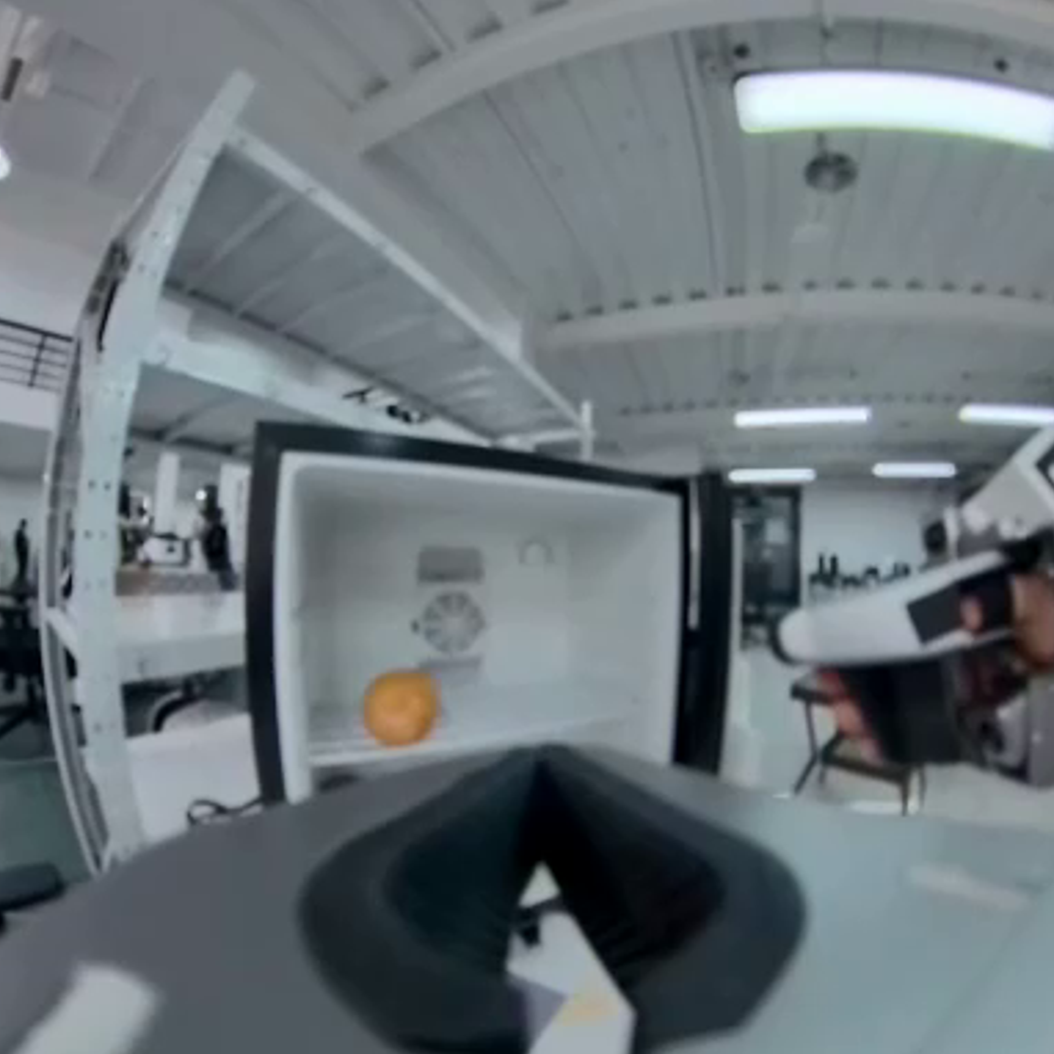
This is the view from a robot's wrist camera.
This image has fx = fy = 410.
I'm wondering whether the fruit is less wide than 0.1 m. yes
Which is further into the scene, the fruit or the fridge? the fridge
